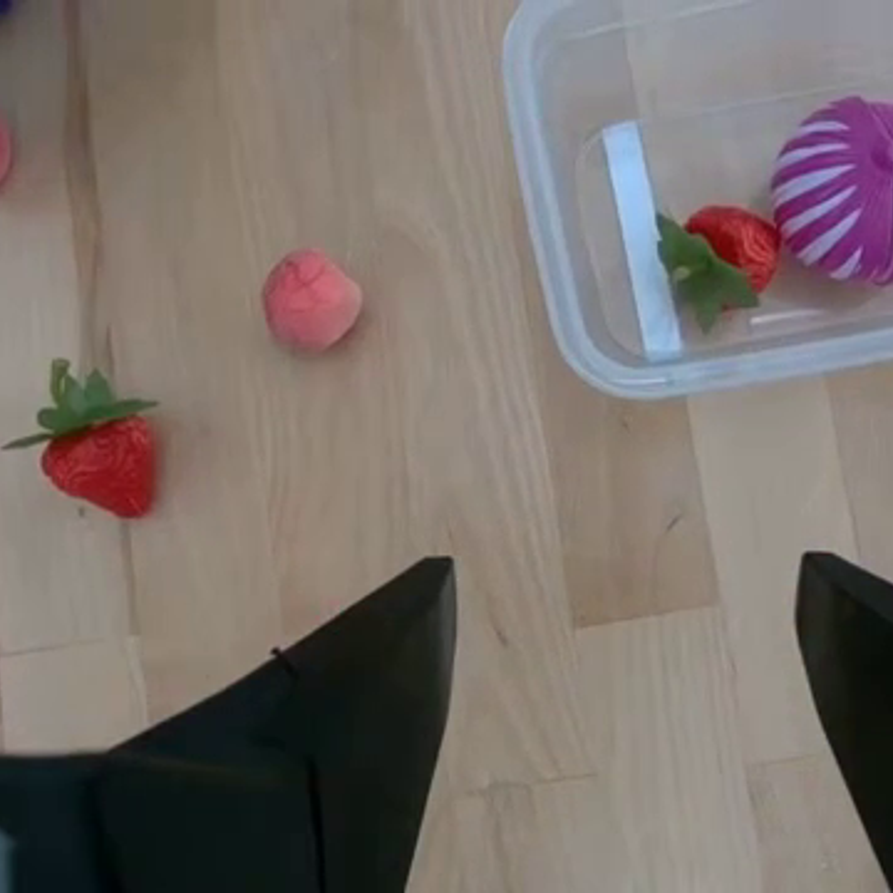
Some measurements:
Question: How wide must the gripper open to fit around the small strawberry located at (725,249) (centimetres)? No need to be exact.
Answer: 3 centimetres wide.

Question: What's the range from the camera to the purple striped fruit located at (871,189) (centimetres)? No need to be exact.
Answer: Somewhere near 23 centimetres.

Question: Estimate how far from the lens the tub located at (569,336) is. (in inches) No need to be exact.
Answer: 8 inches, roughly.

